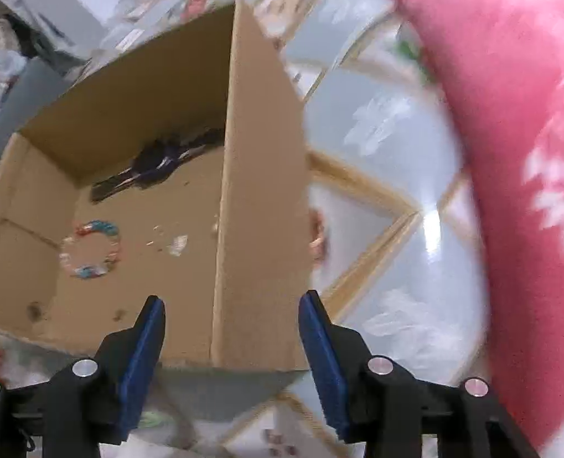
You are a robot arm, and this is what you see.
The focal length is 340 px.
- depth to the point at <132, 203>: 30.8 cm
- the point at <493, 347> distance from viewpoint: 15.9 cm
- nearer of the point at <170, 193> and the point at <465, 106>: the point at <465, 106>
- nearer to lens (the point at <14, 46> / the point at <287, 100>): the point at <287, 100>
